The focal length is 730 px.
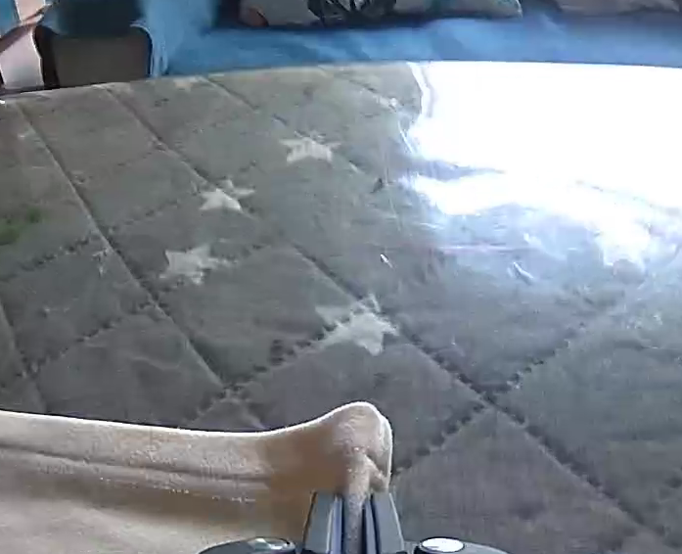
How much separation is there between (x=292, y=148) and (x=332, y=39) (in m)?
1.116

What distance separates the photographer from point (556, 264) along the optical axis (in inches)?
9.65

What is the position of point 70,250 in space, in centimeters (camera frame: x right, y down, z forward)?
(-11.1, -1.2, 28.6)

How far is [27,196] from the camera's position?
0.328 metres

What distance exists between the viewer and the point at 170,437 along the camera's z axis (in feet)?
0.563

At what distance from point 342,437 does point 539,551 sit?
0.055 meters

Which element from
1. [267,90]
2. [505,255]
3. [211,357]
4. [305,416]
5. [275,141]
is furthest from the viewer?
[267,90]

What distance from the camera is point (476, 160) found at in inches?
12.11

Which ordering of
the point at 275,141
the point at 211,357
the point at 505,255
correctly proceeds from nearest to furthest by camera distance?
1. the point at 211,357
2. the point at 505,255
3. the point at 275,141

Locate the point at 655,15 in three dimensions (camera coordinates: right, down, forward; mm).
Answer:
(696, -598, 1450)

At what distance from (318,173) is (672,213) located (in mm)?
147

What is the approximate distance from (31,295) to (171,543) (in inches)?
5.81

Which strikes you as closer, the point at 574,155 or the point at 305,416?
the point at 305,416

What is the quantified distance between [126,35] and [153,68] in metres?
0.077

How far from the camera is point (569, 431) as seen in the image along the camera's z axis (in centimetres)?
18.7

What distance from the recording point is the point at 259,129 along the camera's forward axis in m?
0.351

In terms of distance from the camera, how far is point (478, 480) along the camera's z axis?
0.178 meters

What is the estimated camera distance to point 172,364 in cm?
22.4

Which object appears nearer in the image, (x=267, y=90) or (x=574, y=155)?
(x=574, y=155)

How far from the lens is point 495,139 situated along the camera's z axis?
32.0 cm

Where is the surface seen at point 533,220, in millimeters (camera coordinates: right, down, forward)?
(72, -22, 267)

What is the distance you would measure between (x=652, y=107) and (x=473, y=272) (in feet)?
0.558

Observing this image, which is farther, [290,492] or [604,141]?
[604,141]
